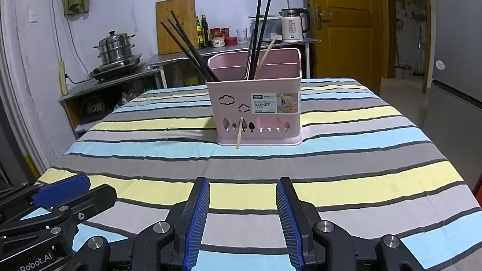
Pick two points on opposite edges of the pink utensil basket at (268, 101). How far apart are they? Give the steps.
Real span ≈ 13.8 cm
Edges: (209, 97), (299, 96)
Apparent span = sqrt((299 - 209)^2 + (97 - 96)^2) = 90 px
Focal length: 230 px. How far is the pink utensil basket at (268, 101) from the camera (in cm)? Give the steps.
Depth = focal length * real span / apparent span = 230 * 13.8 / 90 = 35.3 cm
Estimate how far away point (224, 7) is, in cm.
163.7
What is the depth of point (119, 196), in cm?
27.8
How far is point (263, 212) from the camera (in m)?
0.240
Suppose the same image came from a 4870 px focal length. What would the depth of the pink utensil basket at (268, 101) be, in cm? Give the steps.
Depth = focal length * real span / apparent span = 4870 * 13.8 / 90 = 746.7 cm
